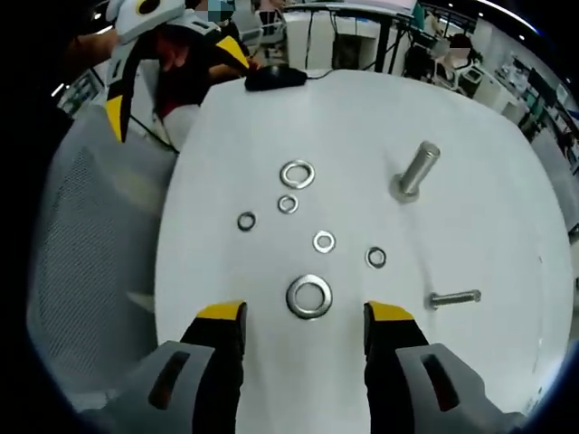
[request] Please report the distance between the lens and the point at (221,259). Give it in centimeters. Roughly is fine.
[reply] approx. 16 centimeters
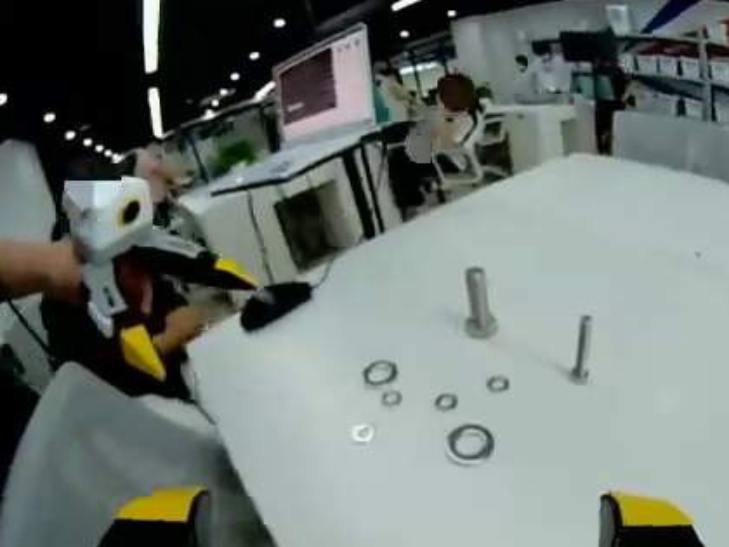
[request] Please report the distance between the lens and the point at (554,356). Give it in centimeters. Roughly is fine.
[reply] approx. 29 centimeters
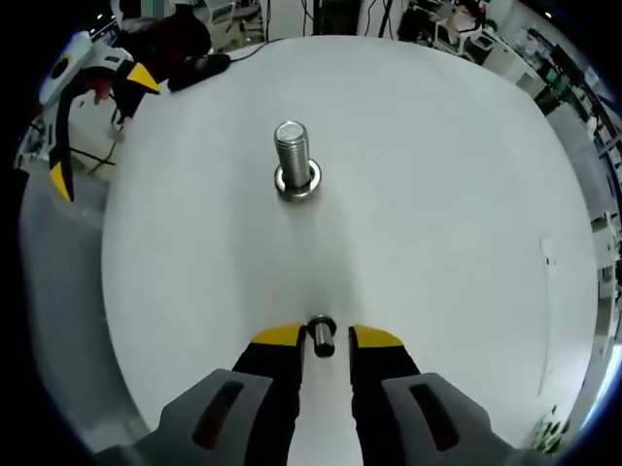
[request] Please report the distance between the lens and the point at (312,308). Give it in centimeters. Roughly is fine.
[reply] approx. 15 centimeters
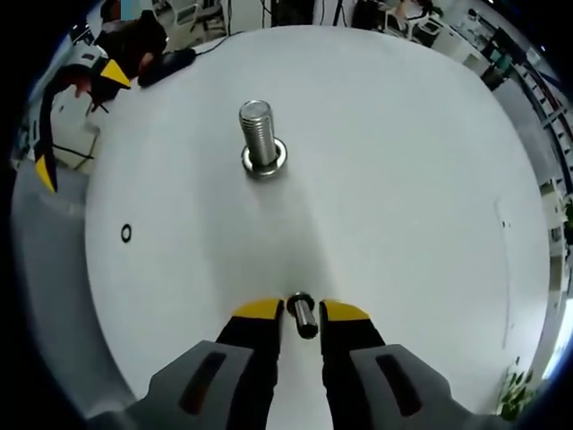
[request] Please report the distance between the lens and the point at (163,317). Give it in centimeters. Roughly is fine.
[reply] approx. 12 centimeters
